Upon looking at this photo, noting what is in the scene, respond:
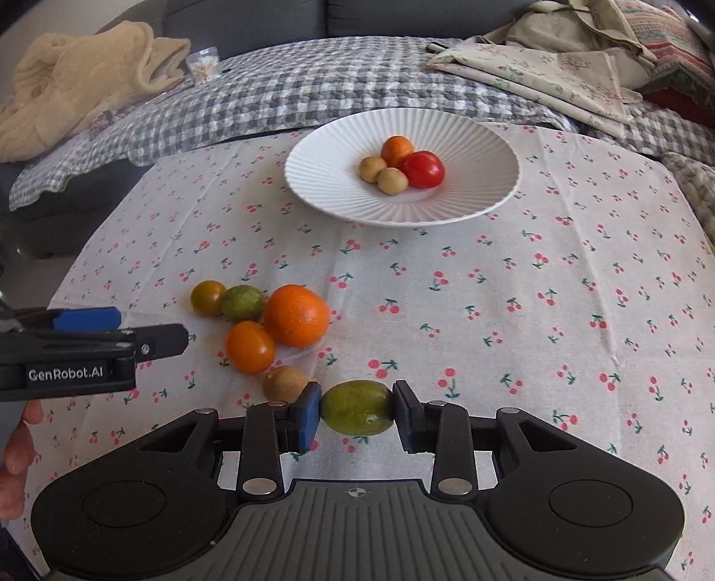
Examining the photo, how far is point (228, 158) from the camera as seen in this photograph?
1.337 feet

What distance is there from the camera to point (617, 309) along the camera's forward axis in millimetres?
199

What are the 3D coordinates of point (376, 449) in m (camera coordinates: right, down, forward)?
(0.010, 0.078, 0.175)

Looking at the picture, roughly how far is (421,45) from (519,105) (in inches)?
15.06

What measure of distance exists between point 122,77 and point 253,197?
3.186 feet

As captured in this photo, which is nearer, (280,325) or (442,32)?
(280,325)

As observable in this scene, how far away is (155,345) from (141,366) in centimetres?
11.3

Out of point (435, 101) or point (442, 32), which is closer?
point (435, 101)

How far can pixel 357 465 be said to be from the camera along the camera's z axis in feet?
0.56

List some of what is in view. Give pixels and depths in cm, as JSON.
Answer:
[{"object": "red tomato", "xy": [423, 170], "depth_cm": 27.9}, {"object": "green oval fruit", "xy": [356, 407], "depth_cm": 12.3}, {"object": "white ribbed plate", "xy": [340, 179], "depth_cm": 29.8}, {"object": "dark olive tomato", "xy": [208, 296], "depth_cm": 23.7}, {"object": "brown round fruit", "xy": [285, 383], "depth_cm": 18.5}, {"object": "small orange fruit", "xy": [395, 149], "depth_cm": 29.1}]

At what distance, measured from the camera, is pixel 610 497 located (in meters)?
0.04

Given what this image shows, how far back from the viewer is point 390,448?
0.17 metres

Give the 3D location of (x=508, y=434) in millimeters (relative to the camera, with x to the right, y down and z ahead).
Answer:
(38, 31, 73)

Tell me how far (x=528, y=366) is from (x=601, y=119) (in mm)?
394

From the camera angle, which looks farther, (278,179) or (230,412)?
(278,179)

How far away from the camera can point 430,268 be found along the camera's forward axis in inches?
9.72

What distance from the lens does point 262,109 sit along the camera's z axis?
41.7 centimetres

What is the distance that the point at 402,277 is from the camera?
245mm
